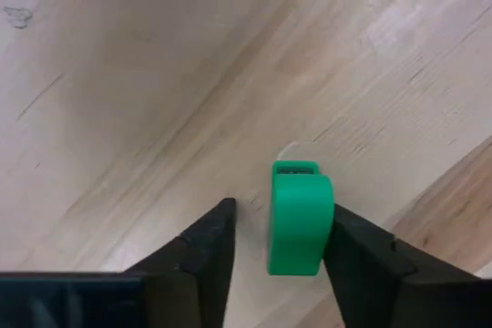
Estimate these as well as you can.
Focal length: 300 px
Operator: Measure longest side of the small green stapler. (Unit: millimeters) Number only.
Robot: 36
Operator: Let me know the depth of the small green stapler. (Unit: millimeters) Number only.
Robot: 80
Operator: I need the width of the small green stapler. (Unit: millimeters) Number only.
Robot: 17
